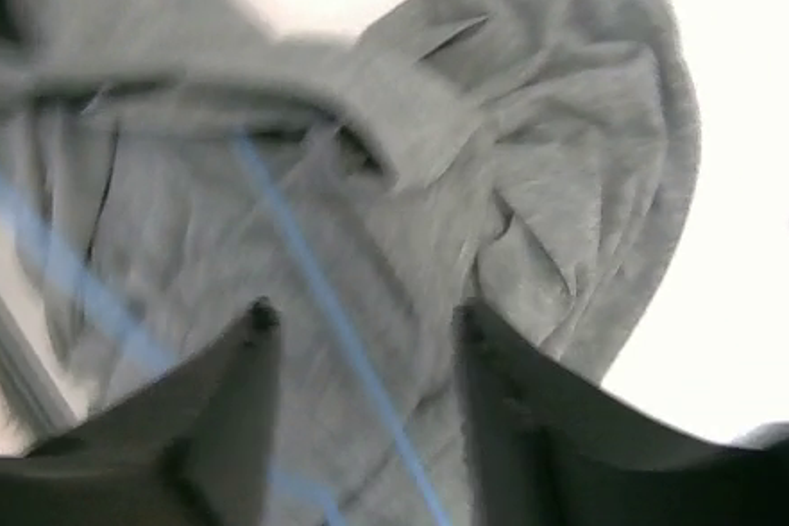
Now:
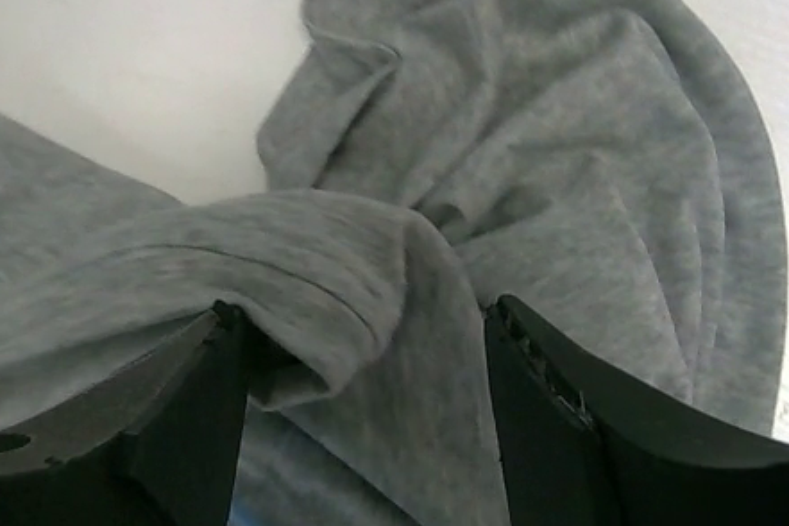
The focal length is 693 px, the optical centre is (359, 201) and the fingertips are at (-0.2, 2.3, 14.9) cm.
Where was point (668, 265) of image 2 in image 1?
[608, 211]
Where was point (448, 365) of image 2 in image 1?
[457, 208]
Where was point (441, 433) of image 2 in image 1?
[436, 248]
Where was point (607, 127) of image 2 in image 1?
[605, 110]
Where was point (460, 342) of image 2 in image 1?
[472, 196]
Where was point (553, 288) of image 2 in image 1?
[538, 188]
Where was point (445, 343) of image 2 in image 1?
[462, 194]
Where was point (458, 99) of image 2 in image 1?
[520, 56]
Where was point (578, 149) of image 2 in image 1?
[583, 119]
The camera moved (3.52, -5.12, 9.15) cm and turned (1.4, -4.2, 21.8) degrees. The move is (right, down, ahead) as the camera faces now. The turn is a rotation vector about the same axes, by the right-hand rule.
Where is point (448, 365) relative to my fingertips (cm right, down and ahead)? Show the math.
In image 1: (457, 208)
Lens distortion: small
Corrected for the turn = (457, 208) rotated by (-1.4, 4.2, -21.8) degrees = (507, 178)
Disparity in y = 178 - 365 = -187 px
Pixels from centre = 178 - 201 = -23 px
Depth = (focal length * move down - pixels from centre * move ahead) / disparity = (693 * (-5.12) - (-23) * 9.15) / (-187) = (-3548.16 - (-210.45)) / (-187) = -3337.71 / (-187) = 17.8 cm
Right of the camera = (x - centre x) * depth / focal length = (448 - 359) * 17.8 / 693 = 2.3 cm
Down from the camera = (y - centre y) * depth / focal length = (365 - 201) * 17.8 / 693 = 4.2 cm
Offset = (right, down, depth) - fingertips = (2.3, 4.2, 17.8) - (-0.2, 2.3, 14.9) = (2.5, 1.9, 2.9) cm
Between the fingers? no
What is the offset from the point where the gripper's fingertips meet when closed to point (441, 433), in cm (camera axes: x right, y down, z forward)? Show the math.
In image 1: (436, 248)
Lens distortion: small
Corrected for the turn = (436, 248) rotated by (-1.4, 4.2, -21.8) degrees = (502, 223)
Disparity in y = 223 - 433 = -210 px
Pixels from centre = 223 - 201 = 22 px
Depth = (focal length * move down - pixels from centre * move ahead) / disparity = (693 * (-5.12) - 22 * 9.15) / (-210) = (-3548.16 - 201.3) / (-210) = -3749.46 / (-210) = 17.9 cm
Right of the camera = (x - centre x) * depth / focal length = (441 - 359) * 17.9 / 693 = 2.1 cm
Down from the camera = (y - centre y) * depth / focal length = (433 - 201) * 17.9 / 693 = 6.0 cm
Offset = (right, down, depth) - fingertips = (2.1, 6.0, 17.9) - (-0.2, 2.3, 14.9) = (2.3, 3.7, 3.0) cm
Between the fingers? no
